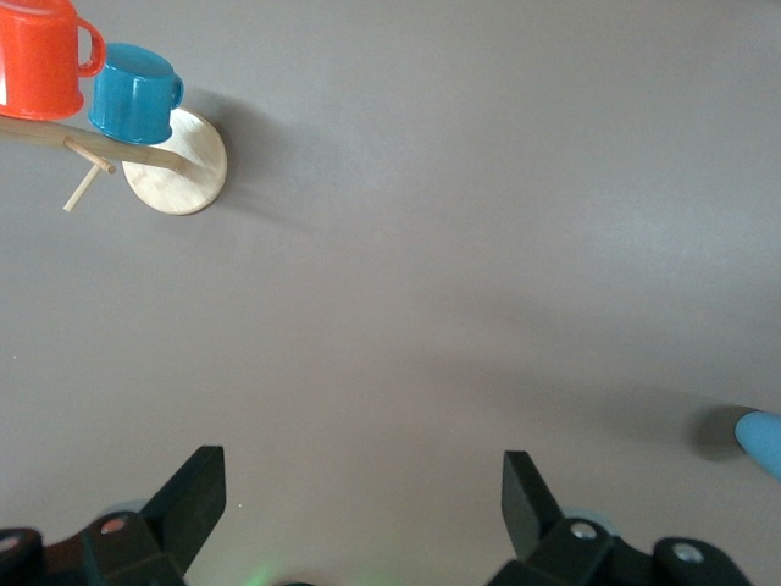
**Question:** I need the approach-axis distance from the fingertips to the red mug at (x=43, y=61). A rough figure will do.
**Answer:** 0.17 meters

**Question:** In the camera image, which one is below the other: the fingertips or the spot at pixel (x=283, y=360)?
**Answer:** the fingertips

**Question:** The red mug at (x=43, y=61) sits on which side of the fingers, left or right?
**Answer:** left

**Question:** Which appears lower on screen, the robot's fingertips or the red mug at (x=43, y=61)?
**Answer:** the robot's fingertips

